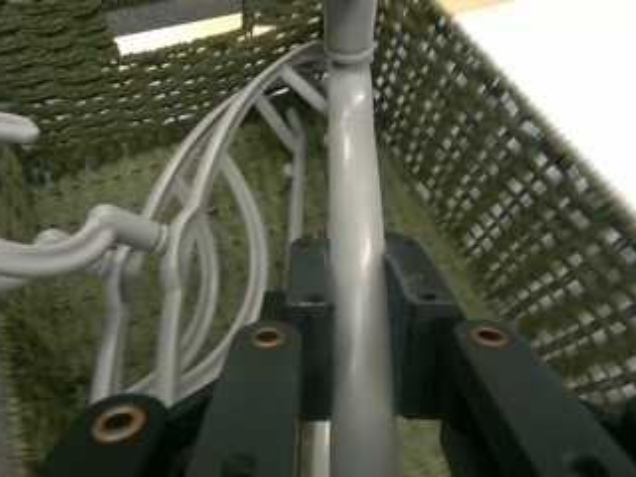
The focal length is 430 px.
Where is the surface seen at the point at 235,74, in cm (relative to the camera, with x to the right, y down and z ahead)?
(-6.0, -11.8, 30.9)

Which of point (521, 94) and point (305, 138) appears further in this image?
point (305, 138)

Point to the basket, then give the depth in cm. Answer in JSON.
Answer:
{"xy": [531, 199], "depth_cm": 22.4}

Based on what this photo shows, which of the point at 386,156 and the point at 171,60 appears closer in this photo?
the point at 171,60

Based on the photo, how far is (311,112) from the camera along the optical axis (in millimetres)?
339

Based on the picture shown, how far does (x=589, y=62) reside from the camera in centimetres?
43.0

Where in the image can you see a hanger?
[352, 179]

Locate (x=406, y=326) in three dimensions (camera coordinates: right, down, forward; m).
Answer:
(0.016, 0.016, 0.080)

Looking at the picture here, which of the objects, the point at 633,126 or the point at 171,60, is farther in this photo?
the point at 633,126

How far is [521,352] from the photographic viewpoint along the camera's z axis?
67mm

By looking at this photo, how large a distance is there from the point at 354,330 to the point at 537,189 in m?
0.172

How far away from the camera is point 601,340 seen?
211mm

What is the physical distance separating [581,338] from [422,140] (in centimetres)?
15.2

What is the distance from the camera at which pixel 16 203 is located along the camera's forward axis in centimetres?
24.1

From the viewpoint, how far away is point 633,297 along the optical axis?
0.189 meters

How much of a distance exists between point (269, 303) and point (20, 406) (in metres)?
0.144

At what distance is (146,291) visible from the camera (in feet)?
0.849

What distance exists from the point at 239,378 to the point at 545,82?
1.454ft

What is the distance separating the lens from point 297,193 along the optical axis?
29.2cm
